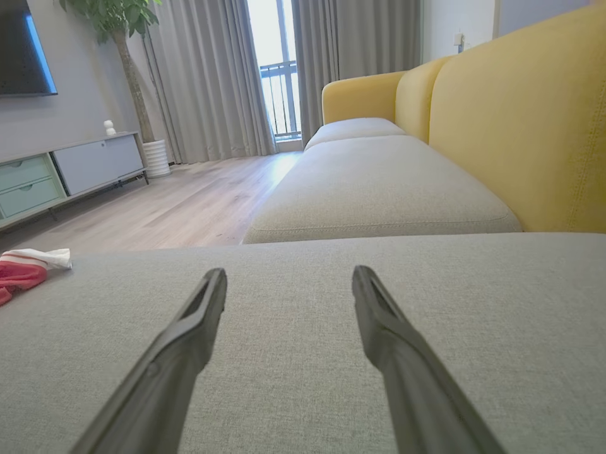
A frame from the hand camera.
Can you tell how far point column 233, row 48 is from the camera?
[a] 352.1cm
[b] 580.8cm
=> [a]
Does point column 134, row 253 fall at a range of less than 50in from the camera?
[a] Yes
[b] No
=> [a]
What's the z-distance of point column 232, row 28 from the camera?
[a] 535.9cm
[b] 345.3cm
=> [b]
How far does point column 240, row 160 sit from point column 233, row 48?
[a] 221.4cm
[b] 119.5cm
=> [b]
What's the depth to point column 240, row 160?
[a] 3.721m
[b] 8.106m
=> [a]
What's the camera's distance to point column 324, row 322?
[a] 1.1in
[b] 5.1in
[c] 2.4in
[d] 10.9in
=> [d]
